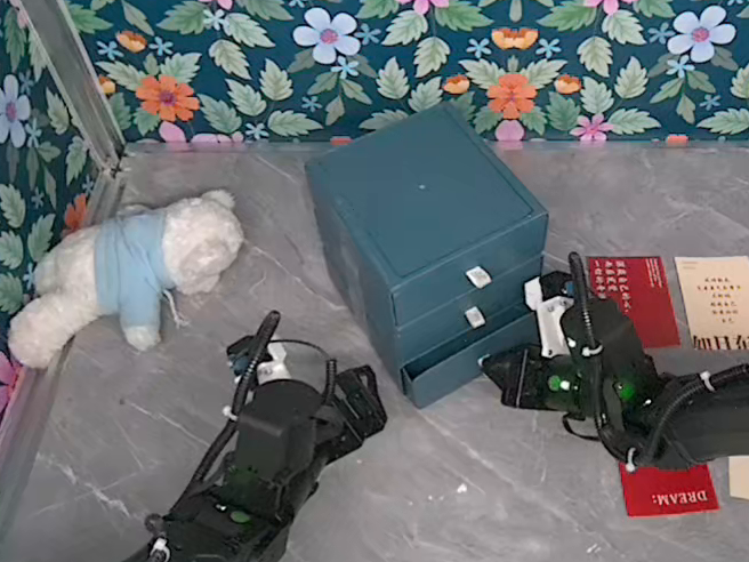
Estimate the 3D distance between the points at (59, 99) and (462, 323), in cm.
66.2
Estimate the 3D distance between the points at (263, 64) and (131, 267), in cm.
33.4
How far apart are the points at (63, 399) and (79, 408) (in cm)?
3.3
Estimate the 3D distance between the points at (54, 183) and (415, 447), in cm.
62.0
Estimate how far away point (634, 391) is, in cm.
77.8
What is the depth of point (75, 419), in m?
0.956
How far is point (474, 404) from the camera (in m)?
0.973
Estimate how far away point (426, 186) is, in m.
0.886
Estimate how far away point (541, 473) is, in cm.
91.8
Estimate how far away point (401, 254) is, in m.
0.827
